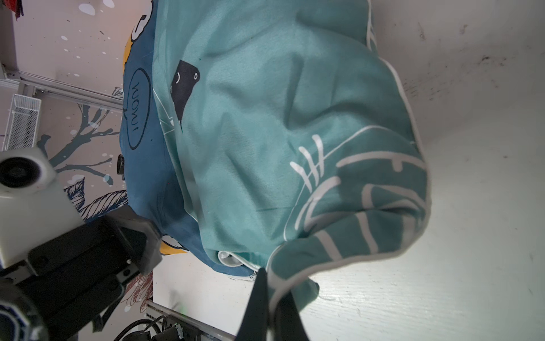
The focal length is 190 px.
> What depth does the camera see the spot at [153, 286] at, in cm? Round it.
69 centimeters
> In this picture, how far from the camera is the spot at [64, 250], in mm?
149 millimeters
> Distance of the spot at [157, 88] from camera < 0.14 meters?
no
